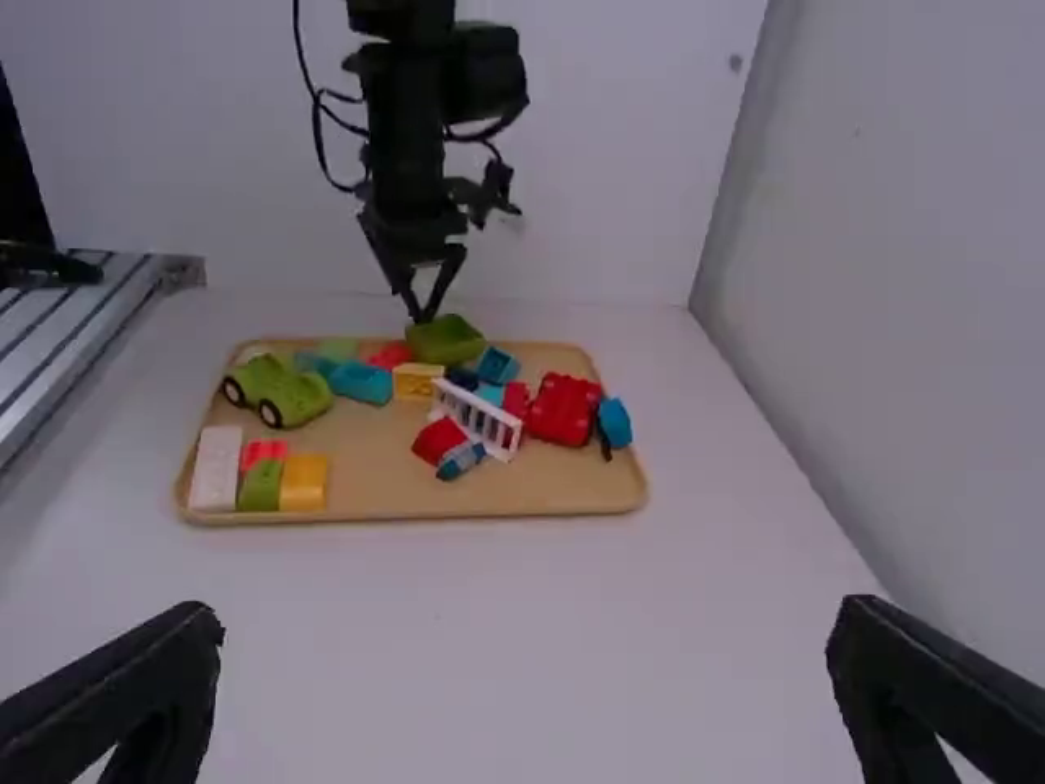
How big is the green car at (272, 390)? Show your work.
True size ~ 9.1 cm
Opposite edges: (229, 372), (322, 412)
Apparent size = sqrt((322 - 229)**2 + (412 - 372)**2) = 101 px
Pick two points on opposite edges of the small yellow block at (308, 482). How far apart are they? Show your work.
True size ~ 3.3 cm
Opposite edges: (282, 481), (326, 483)
Apparent size = sqrt((326 - 282)**2 + (483 - 481)**2) = 44 px
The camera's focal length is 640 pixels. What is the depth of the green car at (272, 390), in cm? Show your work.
Depth = focal length * true size / apparent size = 640 * 9.1 / 101 = 57.7 cm
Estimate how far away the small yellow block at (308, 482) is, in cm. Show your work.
Depth = focal length * true size / apparent size = 640 * 3.3 / 44 = 48.0 cm
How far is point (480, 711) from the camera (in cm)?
38.0
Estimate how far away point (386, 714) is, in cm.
37.2
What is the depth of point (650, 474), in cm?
58.2
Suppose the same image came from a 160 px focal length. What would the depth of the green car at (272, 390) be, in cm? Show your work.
Depth = focal length * true size / apparent size = 160 * 9.1 / 101 = 14.4 cm
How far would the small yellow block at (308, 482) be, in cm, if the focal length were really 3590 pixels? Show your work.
Depth = focal length * true size / apparent size = 3590 * 3.3 / 44 = 269.2 cm
